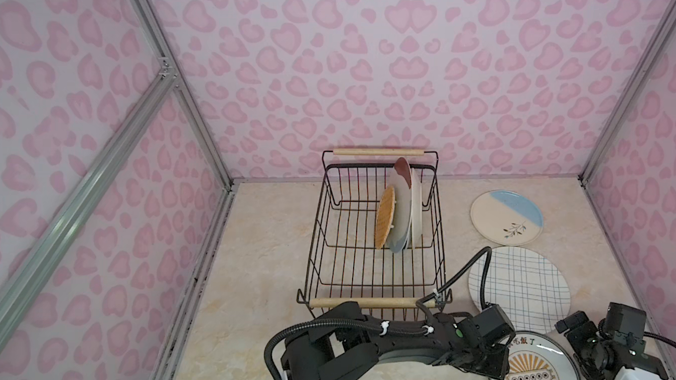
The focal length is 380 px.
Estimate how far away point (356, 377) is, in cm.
49.4
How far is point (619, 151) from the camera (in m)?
1.11
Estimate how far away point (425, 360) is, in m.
0.61
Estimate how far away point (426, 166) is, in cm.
105.8
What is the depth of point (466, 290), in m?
0.96
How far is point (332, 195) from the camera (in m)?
1.12
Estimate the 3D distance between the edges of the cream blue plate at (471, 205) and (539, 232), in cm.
21.1
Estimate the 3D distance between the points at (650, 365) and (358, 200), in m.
0.79
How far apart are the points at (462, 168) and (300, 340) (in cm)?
87.5
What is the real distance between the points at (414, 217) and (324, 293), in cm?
30.7
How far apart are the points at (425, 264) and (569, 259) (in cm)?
39.9
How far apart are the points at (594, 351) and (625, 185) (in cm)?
58.8
